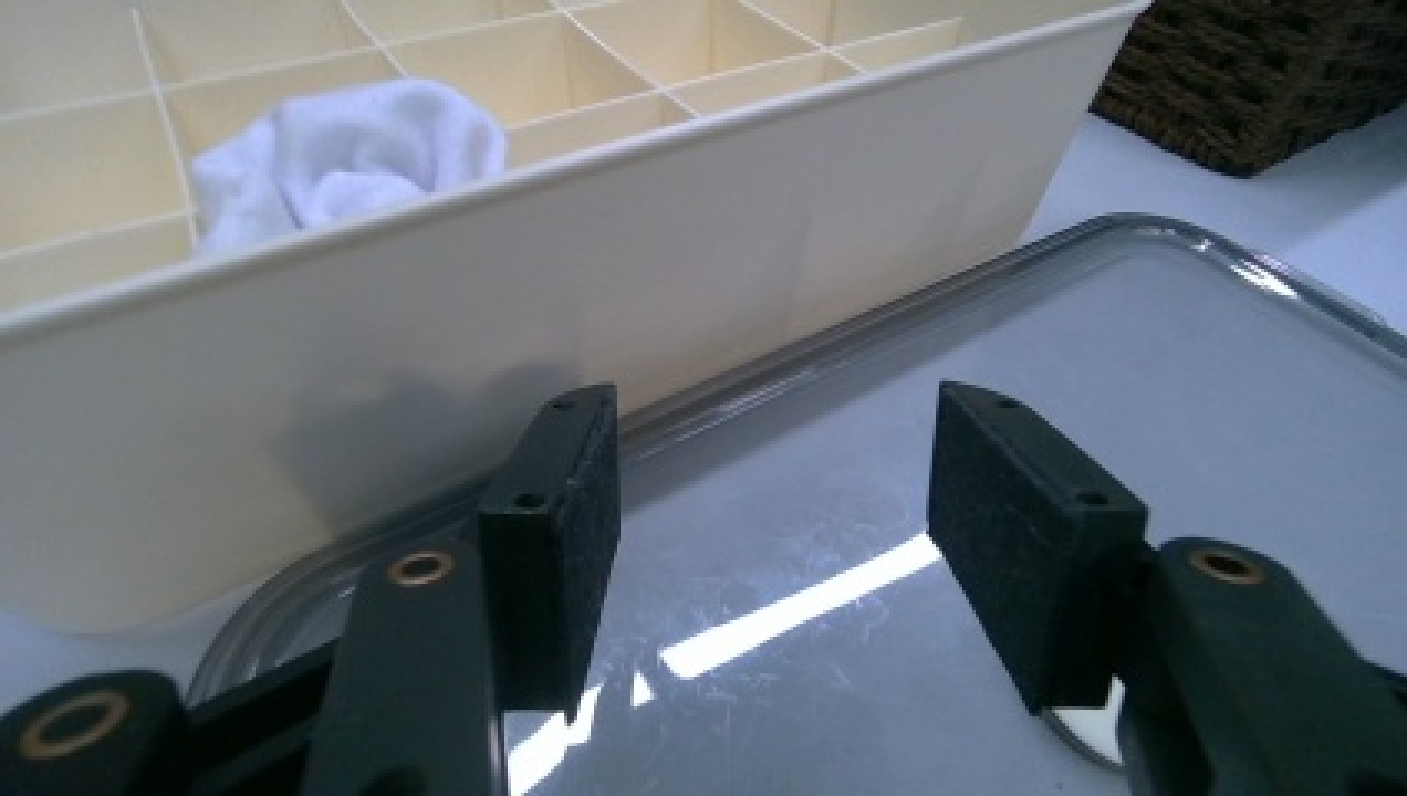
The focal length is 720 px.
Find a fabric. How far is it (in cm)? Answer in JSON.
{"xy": [353, 150], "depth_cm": 14.6}
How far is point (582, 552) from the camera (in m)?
0.081
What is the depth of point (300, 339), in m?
0.110
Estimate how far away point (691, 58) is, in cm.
26.1
